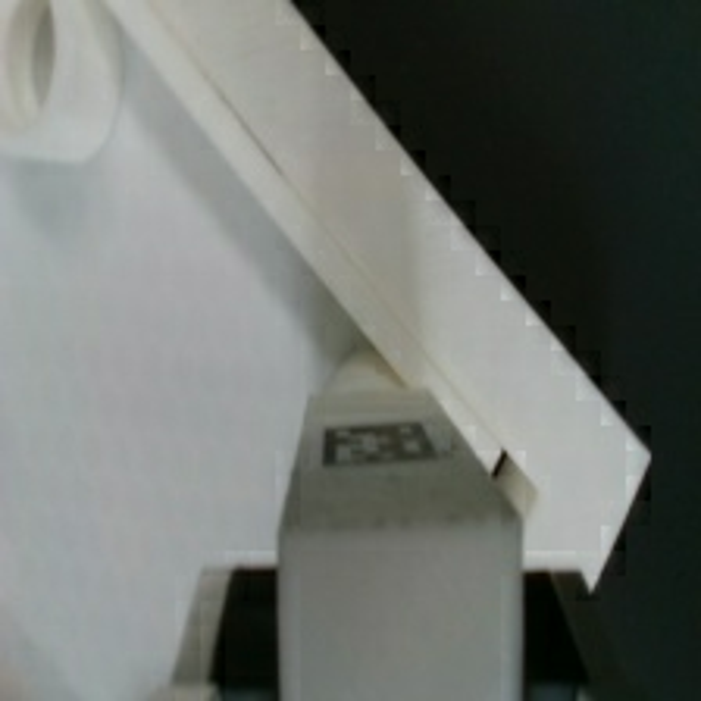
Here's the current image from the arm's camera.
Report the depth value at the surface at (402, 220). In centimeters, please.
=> Roughly 12.1 cm.
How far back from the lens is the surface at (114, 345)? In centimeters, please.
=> Roughly 15.8 cm.
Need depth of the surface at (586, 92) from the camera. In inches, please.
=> Roughly 5.5 in.
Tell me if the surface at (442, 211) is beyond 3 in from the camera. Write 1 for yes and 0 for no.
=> 1
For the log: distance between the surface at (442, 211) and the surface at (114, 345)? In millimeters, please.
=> Roughly 107 mm.
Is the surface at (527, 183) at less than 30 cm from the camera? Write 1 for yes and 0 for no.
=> 1
